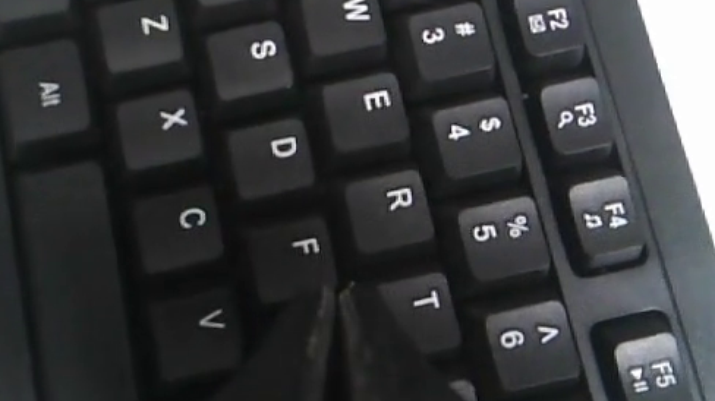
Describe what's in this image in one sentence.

A close-up of a black computer keyboard turned on its side, with dark gripper tips reaching in from the bottom edge.

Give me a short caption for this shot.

Gripper over a black keyboard

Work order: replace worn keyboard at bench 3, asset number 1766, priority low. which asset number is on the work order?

The asset number is 1766.

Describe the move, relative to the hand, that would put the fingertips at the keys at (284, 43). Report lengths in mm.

left: 9, then up: 49, then forward: 36

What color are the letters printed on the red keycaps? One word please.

White, but the keycaps are black.

